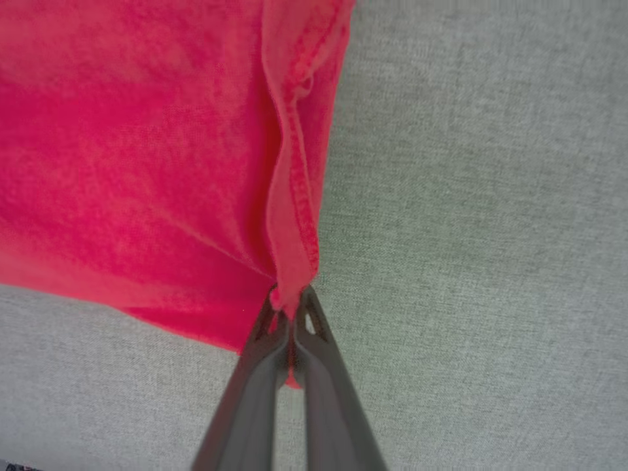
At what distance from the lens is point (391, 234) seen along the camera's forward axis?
132 millimetres

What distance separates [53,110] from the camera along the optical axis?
111 millimetres

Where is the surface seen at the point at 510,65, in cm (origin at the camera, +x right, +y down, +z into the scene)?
(6.8, -5.9, 11.4)

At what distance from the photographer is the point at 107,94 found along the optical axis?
10.9cm

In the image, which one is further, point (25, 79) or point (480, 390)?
point (480, 390)

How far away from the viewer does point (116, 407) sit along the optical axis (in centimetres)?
16.3

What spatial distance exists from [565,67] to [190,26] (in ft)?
0.420

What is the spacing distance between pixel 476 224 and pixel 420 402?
0.084 meters

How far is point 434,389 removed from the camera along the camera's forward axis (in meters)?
0.148

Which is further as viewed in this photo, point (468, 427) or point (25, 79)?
point (468, 427)

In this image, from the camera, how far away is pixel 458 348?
0.142 meters

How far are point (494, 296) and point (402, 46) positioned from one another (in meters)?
0.102

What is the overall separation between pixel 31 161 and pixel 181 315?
3.39 inches

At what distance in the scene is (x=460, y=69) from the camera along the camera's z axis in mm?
115

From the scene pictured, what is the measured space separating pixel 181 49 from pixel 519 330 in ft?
0.548

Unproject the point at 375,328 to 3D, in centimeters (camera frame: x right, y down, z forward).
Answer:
(2.6, 4.0, 14.2)

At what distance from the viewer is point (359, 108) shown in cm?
12.0

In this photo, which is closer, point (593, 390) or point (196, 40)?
point (196, 40)

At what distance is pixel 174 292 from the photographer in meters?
0.131

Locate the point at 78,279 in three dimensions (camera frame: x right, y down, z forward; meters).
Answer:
(-0.101, 0.019, 0.130)

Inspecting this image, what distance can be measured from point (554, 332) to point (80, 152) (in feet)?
0.664
